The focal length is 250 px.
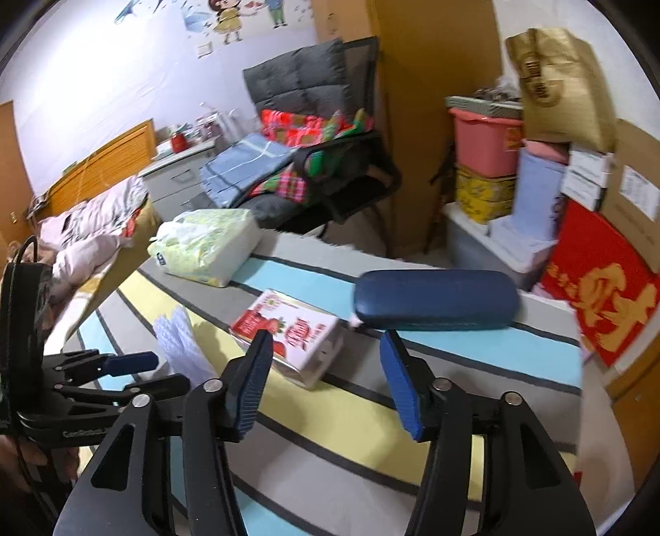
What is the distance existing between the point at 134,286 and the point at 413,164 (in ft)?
2.809

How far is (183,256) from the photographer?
0.270 meters

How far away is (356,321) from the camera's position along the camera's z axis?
202 mm

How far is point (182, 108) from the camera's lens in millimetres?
1034

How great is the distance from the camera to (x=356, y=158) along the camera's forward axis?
0.615 metres

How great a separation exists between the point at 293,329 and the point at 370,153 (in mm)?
633

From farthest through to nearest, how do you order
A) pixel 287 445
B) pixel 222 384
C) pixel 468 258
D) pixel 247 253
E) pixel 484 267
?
pixel 468 258 > pixel 484 267 > pixel 247 253 > pixel 287 445 > pixel 222 384

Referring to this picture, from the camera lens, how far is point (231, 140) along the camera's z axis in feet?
3.568

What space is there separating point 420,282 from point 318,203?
427mm

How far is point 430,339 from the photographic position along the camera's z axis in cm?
18.4

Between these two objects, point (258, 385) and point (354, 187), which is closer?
point (258, 385)

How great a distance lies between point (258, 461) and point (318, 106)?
0.756 m

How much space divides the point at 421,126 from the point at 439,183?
0.235 meters

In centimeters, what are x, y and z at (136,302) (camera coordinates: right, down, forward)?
(-25.2, 3.9, 27.3)

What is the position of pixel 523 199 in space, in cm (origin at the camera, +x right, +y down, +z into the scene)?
(60.3, -22.5, 56.6)

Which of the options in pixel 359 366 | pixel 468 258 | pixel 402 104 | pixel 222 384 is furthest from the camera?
pixel 468 258

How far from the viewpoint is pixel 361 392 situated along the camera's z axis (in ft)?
0.533

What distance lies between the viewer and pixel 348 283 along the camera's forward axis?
245 millimetres

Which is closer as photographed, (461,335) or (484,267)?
(461,335)

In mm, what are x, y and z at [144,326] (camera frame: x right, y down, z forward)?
(-207, 61, 235)

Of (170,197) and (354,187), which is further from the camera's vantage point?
(170,197)

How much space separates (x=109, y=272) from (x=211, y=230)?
2.234ft

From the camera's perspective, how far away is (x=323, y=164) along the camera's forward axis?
51.6 centimetres
